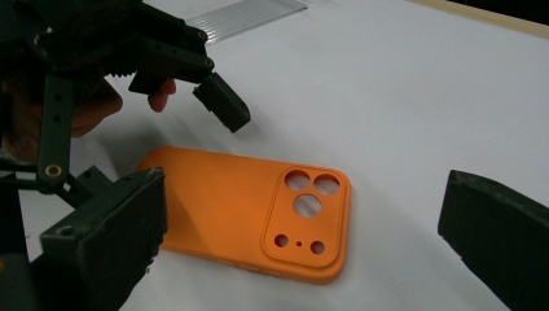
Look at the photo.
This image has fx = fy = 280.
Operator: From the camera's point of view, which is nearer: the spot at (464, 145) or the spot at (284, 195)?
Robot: Going with the spot at (284, 195).
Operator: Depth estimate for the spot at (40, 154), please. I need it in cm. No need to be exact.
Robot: Roughly 11 centimetres.
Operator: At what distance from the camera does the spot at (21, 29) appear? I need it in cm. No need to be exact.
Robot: About 12 centimetres from the camera.
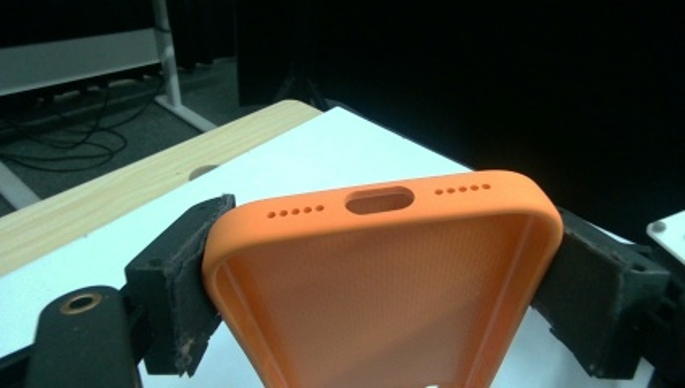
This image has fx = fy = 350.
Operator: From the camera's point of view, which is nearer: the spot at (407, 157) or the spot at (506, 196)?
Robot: Going with the spot at (506, 196).
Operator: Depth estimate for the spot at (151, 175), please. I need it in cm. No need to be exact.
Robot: Roughly 42 centimetres.
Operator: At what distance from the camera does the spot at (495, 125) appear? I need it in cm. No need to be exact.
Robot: About 92 centimetres from the camera.
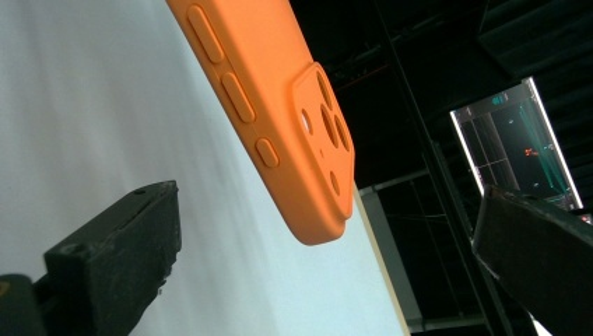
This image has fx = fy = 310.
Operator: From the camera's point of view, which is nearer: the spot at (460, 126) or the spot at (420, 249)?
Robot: Going with the spot at (460, 126).
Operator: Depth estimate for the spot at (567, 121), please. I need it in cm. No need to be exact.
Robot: Roughly 141 centimetres.
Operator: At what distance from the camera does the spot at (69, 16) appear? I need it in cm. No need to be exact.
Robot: About 15 centimetres from the camera.
